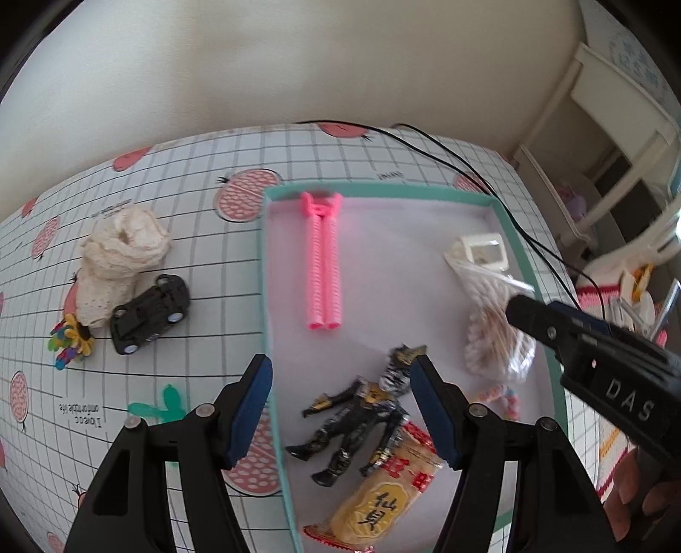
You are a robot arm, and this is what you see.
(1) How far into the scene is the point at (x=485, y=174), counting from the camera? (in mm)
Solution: 287 mm
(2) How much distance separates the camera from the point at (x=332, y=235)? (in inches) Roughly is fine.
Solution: 8 in
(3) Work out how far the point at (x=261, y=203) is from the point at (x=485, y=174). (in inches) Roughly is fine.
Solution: 11 in
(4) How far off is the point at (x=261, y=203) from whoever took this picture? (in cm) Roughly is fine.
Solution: 22 cm
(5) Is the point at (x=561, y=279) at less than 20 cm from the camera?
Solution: No
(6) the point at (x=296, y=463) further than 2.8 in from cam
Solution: Yes
